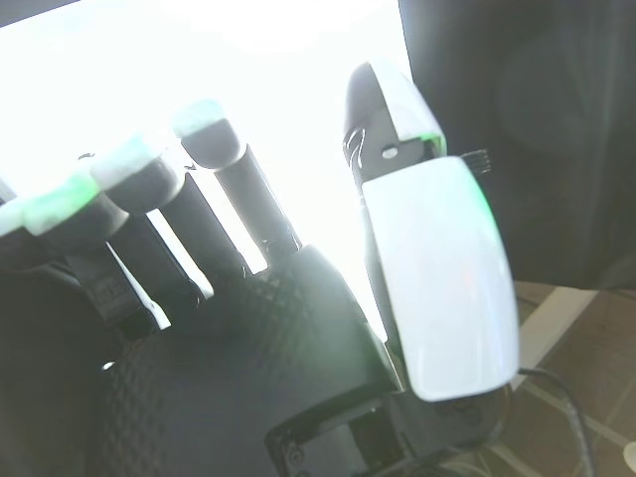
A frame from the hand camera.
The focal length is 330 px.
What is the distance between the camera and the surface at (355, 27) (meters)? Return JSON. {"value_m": 0.391}
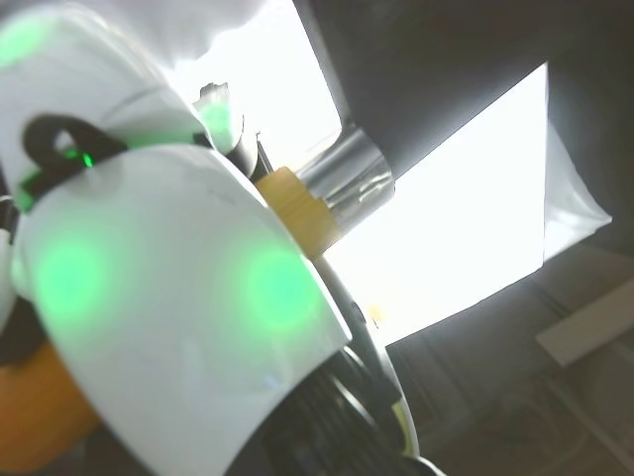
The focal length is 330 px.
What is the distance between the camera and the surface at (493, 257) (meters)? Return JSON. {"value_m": 0.648}
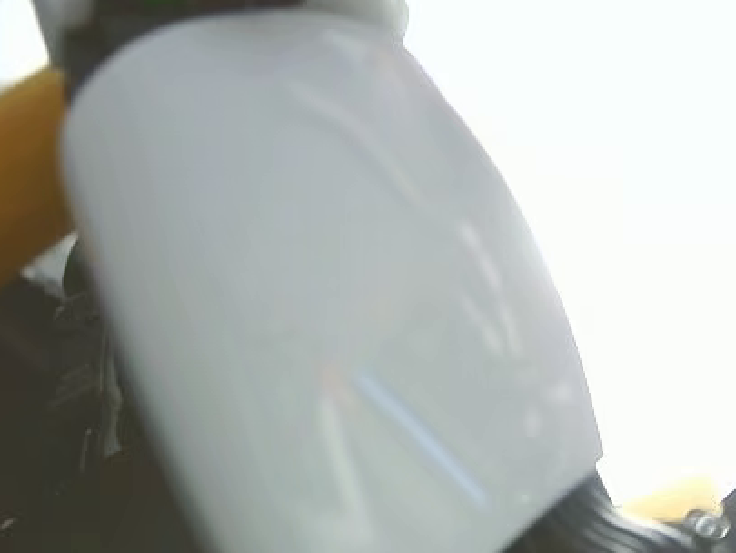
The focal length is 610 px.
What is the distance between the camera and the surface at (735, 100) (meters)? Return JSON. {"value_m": 0.422}
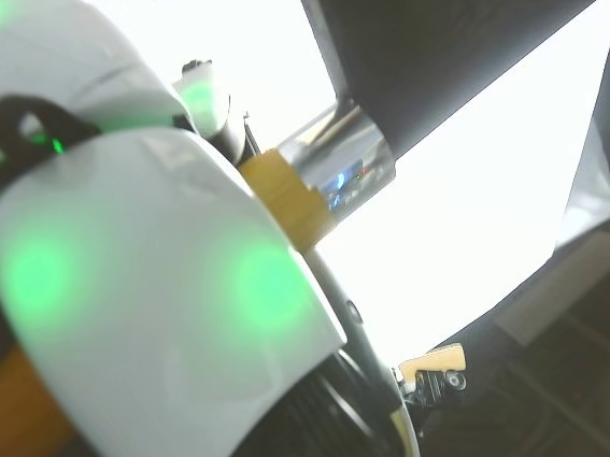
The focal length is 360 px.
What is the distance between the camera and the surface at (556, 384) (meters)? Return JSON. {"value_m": 1.676}
